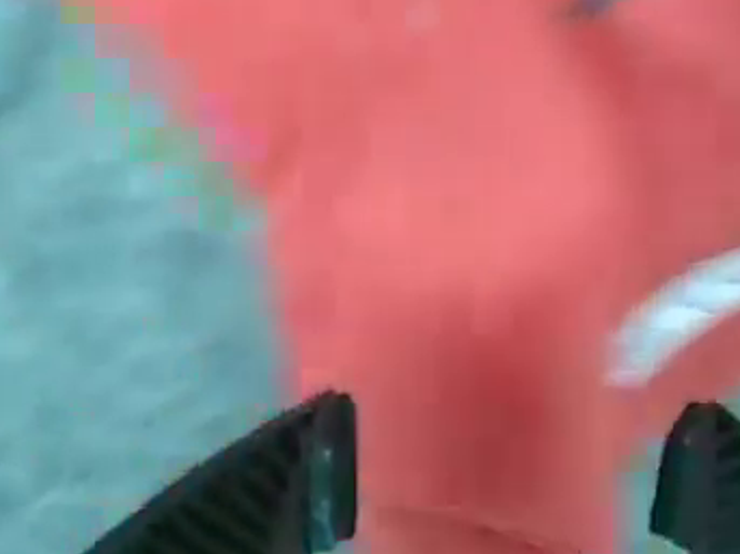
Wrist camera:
**Question:** Give me the range from the camera to the red shirt at pixel (449, 188). No need to be exact. Reply in plain English.
**Answer:** The range from the camera to the red shirt at pixel (449, 188) is 7 inches.

**Question:** How far does the spot at pixel (272, 292) lie from the point of view of this shot? No need to be exact. Reply in plain English.
**Answer:** Relative to the camera, the spot at pixel (272, 292) sits at a depth of 8 inches.

**Question:** What's the spatial distance between the spot at pixel (272, 292) and the spot at pixel (320, 503)? No need to be exact. Reply in plain English.
**Answer:** Going straight from the spot at pixel (272, 292) to the spot at pixel (320, 503) covers 3 inches.

